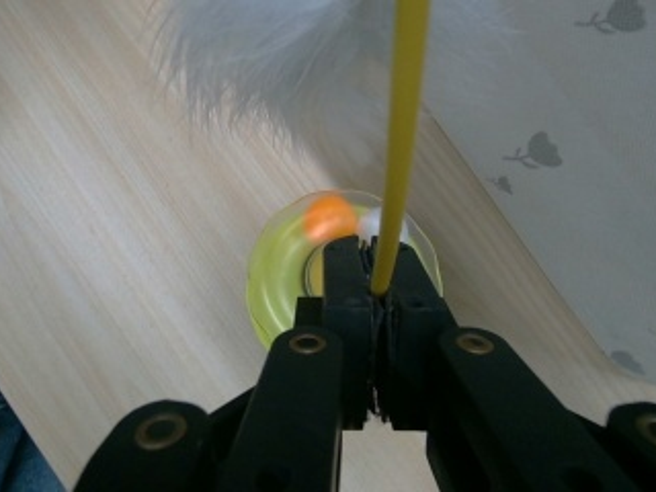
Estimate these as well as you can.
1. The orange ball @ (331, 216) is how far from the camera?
6.5 inches
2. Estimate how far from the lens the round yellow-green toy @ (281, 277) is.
6.5 inches
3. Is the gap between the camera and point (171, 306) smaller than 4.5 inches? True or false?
false
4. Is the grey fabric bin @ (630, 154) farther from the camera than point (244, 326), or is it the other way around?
point (244, 326)
